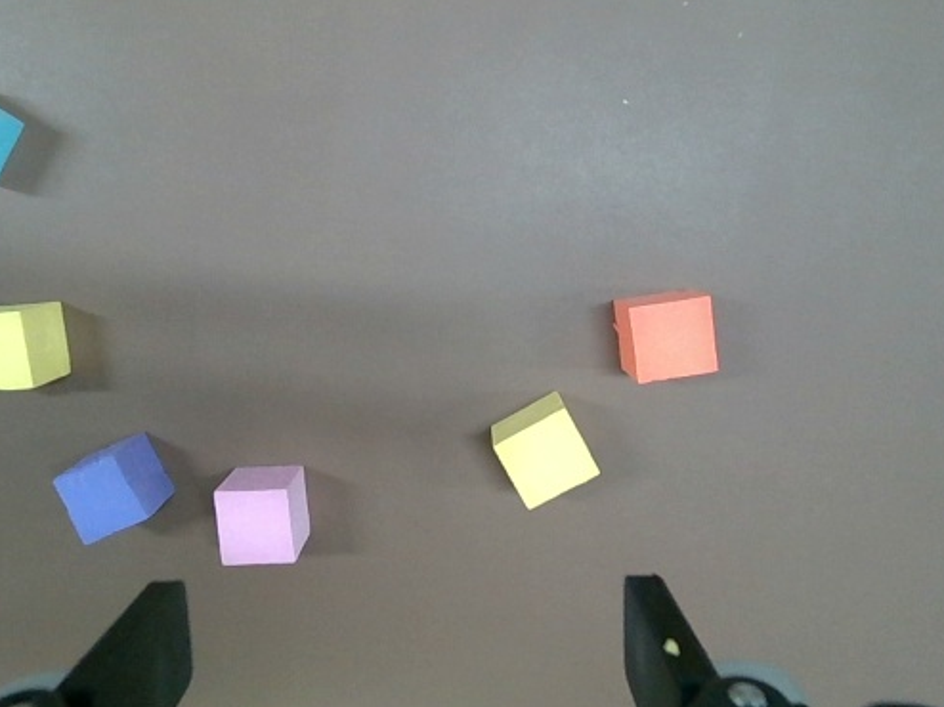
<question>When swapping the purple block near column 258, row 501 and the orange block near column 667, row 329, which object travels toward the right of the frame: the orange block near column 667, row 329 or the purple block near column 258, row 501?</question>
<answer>The purple block</answer>
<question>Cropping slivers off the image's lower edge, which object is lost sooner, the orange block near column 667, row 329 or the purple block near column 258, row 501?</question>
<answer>The purple block</answer>
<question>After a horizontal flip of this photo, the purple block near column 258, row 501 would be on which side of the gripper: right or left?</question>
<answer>Right</answer>
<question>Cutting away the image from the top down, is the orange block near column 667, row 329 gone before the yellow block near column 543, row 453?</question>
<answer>Yes</answer>
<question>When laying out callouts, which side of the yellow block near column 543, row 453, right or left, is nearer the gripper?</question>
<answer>Left</answer>
